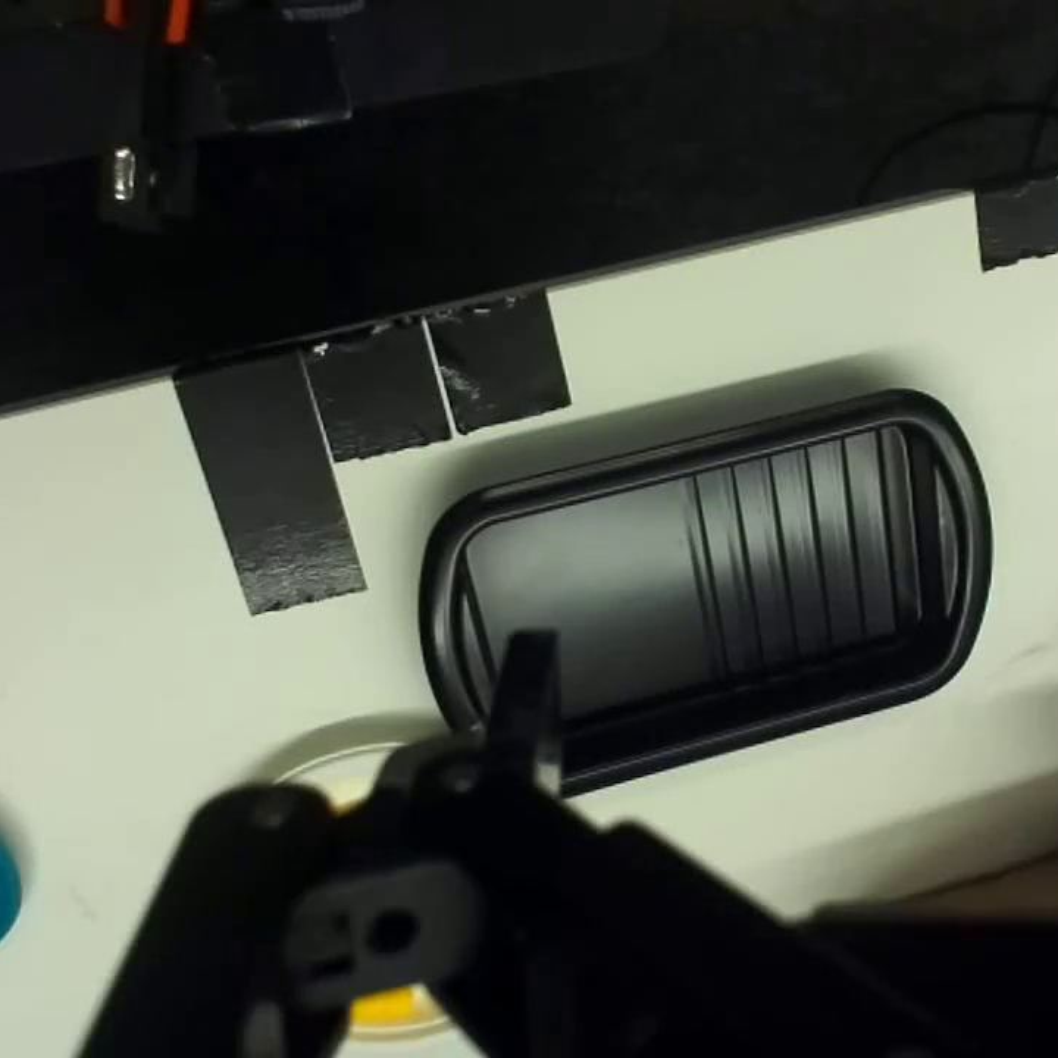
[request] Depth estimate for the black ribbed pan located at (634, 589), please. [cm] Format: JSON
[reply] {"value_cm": 48.5}
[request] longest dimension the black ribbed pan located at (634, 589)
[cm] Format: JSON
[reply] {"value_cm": 25.6}
